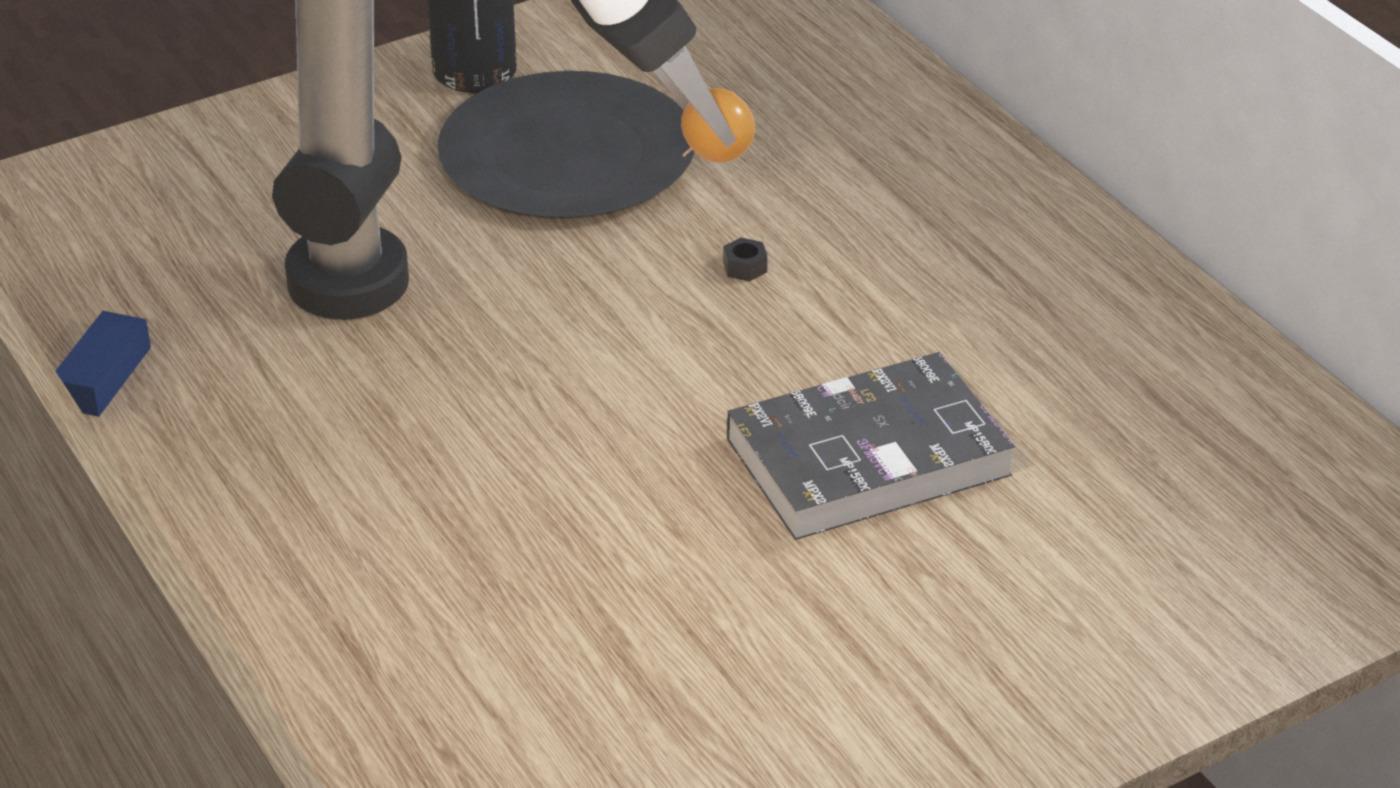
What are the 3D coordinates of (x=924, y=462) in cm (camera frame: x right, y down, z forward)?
(19.1, 5.8, 224.1)

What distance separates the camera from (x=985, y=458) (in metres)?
2.25

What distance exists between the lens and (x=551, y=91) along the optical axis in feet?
8.93

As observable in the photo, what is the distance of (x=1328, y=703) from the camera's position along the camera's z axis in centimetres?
210.1

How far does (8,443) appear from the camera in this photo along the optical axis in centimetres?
202.1

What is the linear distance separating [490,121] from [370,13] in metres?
0.41

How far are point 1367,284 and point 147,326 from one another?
3.583 feet

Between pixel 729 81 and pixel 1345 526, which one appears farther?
pixel 729 81

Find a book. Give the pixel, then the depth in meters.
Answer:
(868, 444), 2.259 meters

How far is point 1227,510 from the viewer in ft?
7.37

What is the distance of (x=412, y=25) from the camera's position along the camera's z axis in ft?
13.06

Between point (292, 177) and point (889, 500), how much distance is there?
2.004 feet

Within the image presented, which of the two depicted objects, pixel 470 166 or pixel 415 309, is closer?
pixel 415 309

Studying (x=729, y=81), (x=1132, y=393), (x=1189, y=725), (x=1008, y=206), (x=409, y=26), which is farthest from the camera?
(x=409, y=26)

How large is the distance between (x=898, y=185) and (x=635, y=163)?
26.3 centimetres

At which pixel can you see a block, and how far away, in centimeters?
[104,360], 234.5 centimeters

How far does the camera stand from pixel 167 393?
2.36m

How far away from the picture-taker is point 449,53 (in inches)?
106.60

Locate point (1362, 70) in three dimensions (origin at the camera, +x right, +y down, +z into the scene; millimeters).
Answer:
(558, -273, 2219)
